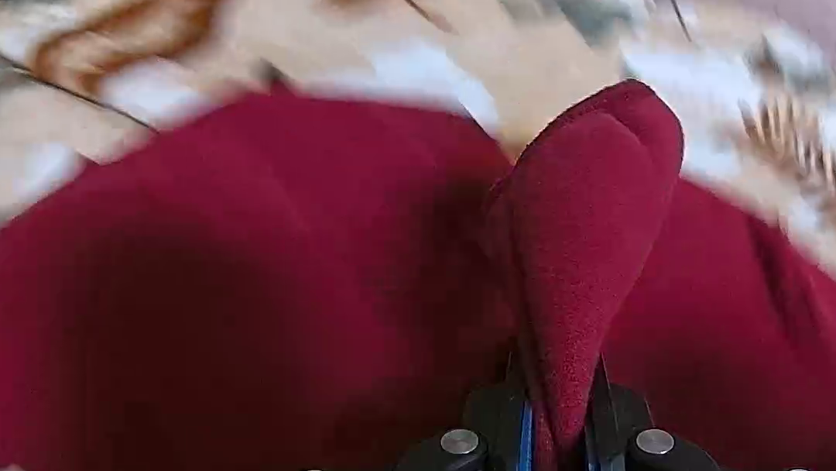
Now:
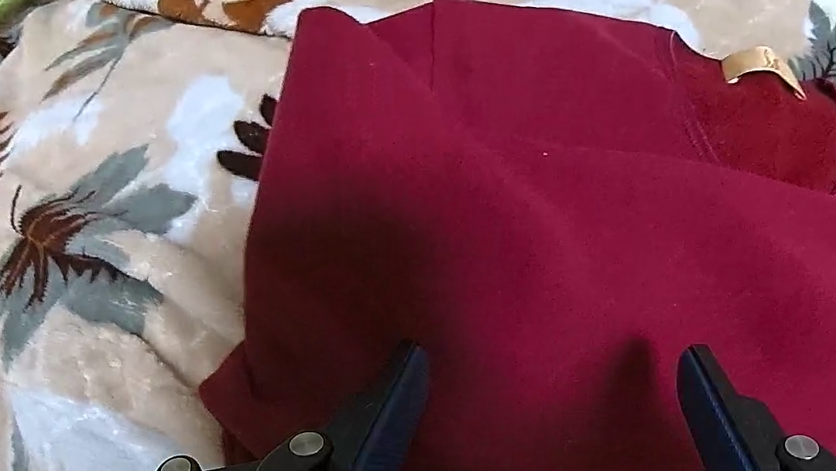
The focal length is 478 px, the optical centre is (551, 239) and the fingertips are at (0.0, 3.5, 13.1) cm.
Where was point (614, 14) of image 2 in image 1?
[410, 87]
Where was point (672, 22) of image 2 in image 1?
[468, 94]
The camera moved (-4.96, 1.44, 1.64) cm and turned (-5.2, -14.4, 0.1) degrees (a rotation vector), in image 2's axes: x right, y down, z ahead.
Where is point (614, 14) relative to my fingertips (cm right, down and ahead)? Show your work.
Match in image 1: (410, 87)
Lens distortion: too large to triangulate
Depth ≈ 23.8 cm
Right of the camera ≈ 3.4 cm
Down from the camera ≈ -12.2 cm
From the fingertips = (right, down, depth) - fingertips = (3.4, -12.2, 23.8) - (0.0, 3.5, 13.1) = (3.4, -15.7, 10.7) cm
Is that point where the fingertips would close? no
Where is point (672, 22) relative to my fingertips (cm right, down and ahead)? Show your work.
Match in image 1: (468, 94)
Lens distortion: too large to triangulate
Depth ≈ 24.0 cm
Right of the camera ≈ 6.7 cm
Down from the camera ≈ -12.1 cm
From the fingertips = (right, down, depth) - fingertips = (6.7, -12.1, 24.0) - (0.0, 3.5, 13.1) = (6.7, -15.6, 10.9) cm
Is that point where the fingertips would close? no
